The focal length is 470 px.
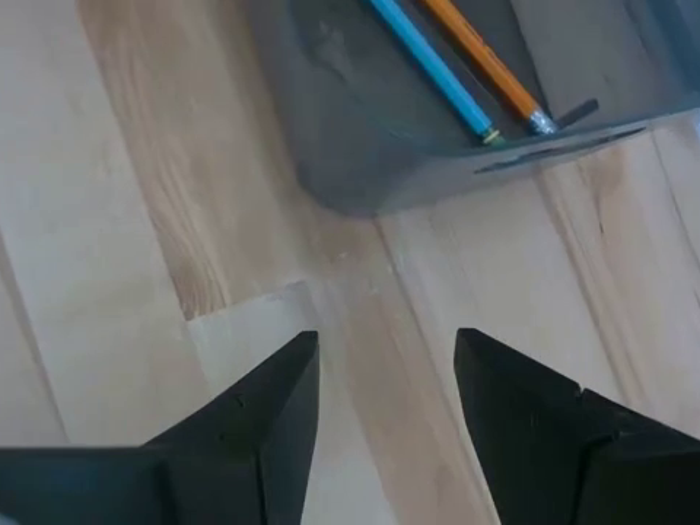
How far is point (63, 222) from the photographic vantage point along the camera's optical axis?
0.504 ft

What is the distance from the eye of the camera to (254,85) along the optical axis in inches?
7.17

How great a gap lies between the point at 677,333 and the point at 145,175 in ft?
0.774

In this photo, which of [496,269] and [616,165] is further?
[616,165]

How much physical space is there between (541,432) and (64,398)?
0.453 ft

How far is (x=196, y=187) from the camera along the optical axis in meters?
0.168

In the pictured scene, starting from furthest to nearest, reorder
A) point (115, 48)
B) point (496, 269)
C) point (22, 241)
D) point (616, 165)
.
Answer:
point (616, 165) → point (496, 269) → point (115, 48) → point (22, 241)

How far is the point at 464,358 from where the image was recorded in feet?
0.343

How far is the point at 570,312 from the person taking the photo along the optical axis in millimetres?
204

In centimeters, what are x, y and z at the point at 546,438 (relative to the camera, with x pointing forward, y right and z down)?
(7.0, 2.9, 2.6)

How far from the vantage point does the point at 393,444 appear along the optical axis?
0.171 m

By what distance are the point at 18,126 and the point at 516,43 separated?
0.205 m

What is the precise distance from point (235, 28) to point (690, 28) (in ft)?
0.731

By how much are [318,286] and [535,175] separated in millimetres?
111

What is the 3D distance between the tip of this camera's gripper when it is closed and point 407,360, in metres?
0.073

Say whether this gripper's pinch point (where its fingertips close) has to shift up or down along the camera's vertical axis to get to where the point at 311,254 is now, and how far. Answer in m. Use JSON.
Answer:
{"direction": "up", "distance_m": 0.022}

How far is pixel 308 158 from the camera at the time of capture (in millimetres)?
166

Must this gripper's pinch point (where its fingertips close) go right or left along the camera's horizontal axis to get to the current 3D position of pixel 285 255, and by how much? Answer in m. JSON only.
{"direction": "left", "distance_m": 0.033}

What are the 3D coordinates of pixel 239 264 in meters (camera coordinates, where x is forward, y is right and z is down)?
(0.167, -0.039, 0.001)

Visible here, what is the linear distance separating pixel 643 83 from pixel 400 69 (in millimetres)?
128

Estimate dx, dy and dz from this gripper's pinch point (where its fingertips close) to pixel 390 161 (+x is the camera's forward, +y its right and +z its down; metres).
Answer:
(0.017, 0.001, -0.046)

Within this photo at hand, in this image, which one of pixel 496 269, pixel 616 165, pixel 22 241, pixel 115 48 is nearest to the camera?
pixel 22 241

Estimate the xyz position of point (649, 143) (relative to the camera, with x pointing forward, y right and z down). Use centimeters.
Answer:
(23.4, 14.7, -5.8)

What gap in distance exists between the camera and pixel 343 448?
165 mm

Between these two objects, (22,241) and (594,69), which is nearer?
(22,241)

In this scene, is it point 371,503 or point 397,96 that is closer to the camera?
point 371,503

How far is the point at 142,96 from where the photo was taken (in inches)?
6.66
